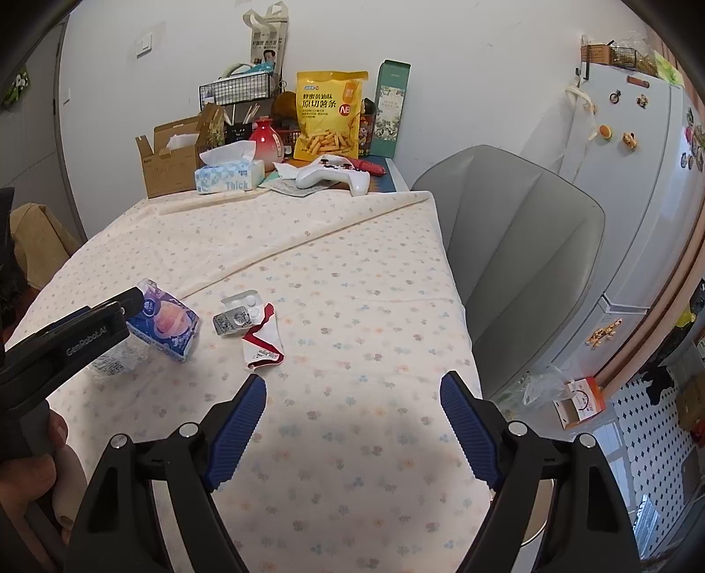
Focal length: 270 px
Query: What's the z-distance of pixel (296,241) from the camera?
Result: approximately 35.5 cm
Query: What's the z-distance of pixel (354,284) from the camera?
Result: approximately 31.1 cm
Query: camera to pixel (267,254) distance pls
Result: approximately 33.3 cm
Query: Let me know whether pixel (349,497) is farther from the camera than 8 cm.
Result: yes
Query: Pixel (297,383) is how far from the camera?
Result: approximately 21.4 cm
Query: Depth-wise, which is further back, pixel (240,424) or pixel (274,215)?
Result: pixel (274,215)
